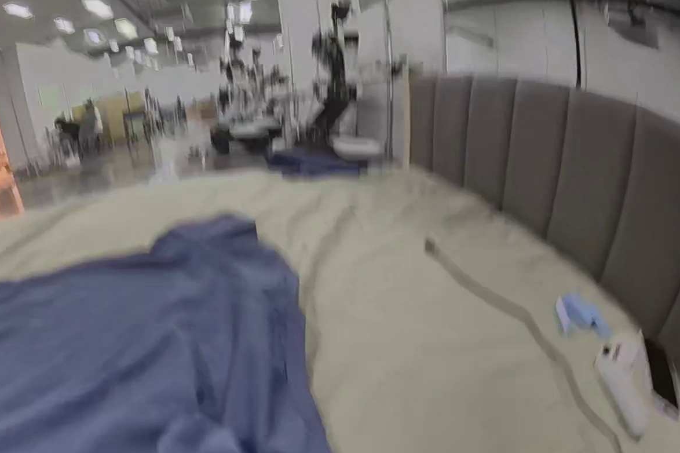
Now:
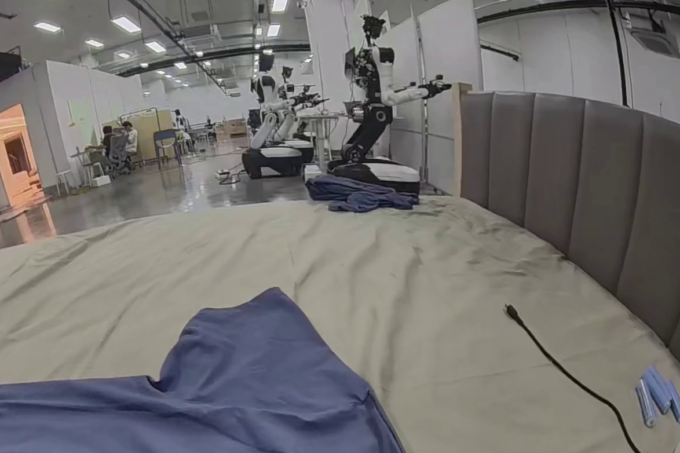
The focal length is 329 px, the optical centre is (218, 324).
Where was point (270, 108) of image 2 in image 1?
[239, 87]
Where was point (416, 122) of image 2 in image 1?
[382, 101]
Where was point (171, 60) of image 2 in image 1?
[142, 41]
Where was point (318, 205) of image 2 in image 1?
[273, 172]
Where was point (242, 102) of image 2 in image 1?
[211, 80]
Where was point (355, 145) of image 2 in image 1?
[319, 122]
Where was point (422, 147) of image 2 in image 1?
[387, 124]
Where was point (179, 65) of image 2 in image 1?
[150, 46]
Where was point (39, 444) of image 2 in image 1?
[34, 349]
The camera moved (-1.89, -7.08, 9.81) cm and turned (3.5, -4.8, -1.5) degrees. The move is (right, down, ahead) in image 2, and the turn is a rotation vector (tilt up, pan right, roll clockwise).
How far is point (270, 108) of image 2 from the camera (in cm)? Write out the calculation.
Same point in image 1: (239, 87)
Lens distortion: too large to triangulate
Depth by eye ≈ 335.2 cm
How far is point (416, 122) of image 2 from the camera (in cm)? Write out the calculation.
Same point in image 1: (382, 101)
Lens distortion: too large to triangulate
Depth by eye ≈ 263.4 cm
